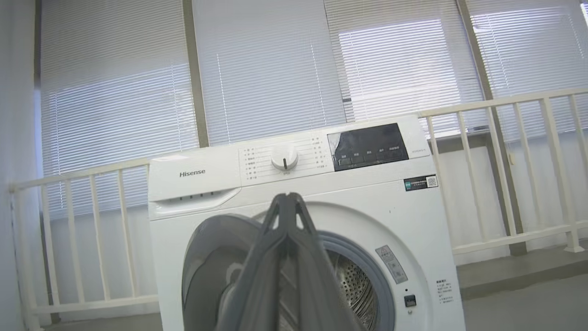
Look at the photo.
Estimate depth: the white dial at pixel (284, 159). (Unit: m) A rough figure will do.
approx. 0.44 meters

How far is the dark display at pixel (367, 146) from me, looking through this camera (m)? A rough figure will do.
approx. 0.45 meters

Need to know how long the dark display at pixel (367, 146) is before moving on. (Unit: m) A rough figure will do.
approx. 0.14 meters

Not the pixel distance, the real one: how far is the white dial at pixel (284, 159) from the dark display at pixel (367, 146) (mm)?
approx. 166 millimeters

